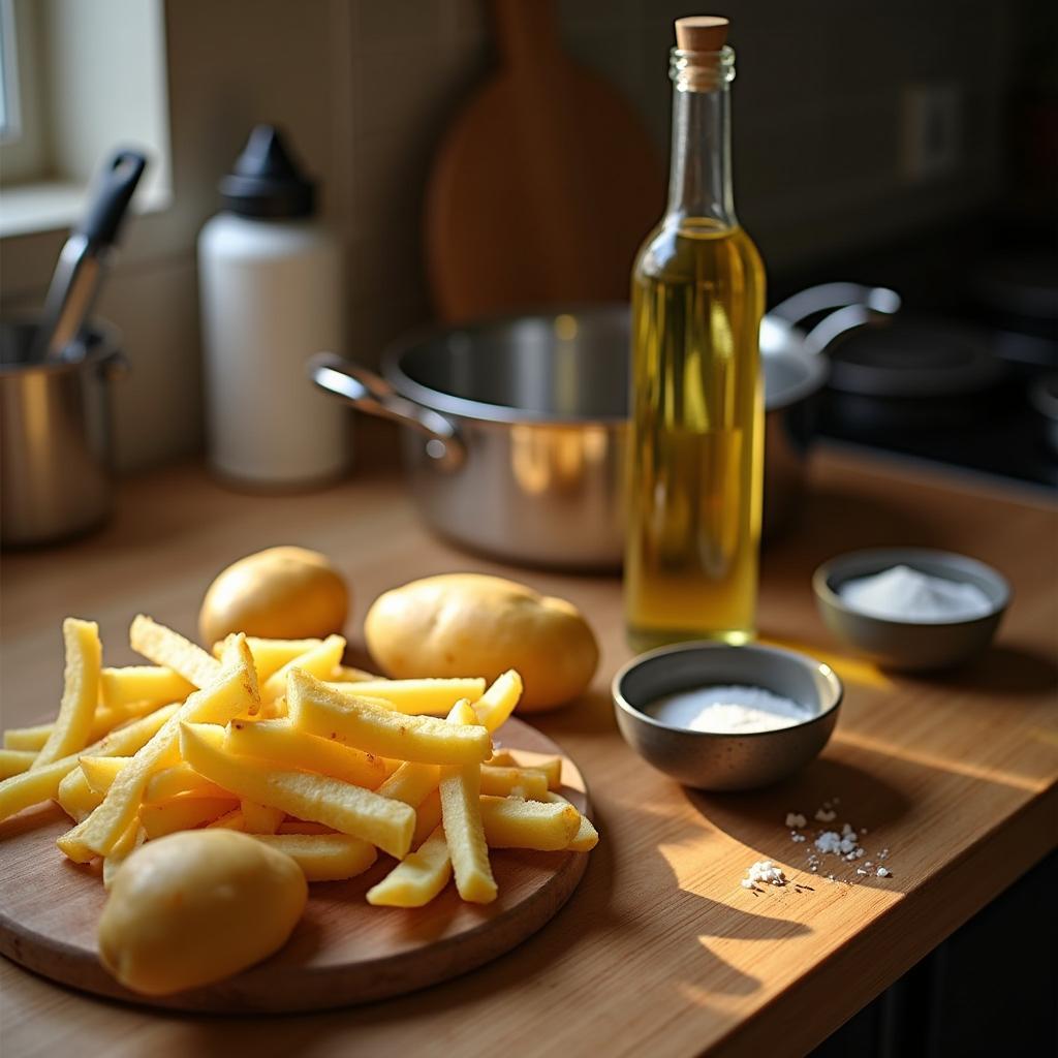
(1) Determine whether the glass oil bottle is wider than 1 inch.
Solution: yes
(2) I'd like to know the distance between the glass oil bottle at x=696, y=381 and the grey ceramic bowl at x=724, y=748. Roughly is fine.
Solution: around 8 inches
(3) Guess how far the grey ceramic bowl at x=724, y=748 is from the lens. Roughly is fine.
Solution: around 41 inches
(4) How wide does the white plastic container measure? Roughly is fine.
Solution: around 3 inches
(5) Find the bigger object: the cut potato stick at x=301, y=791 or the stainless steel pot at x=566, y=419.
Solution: the stainless steel pot
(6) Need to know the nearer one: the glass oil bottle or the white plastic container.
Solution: the glass oil bottle
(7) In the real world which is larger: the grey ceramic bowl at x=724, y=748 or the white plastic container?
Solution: the white plastic container
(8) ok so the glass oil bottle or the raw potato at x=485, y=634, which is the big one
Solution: the glass oil bottle
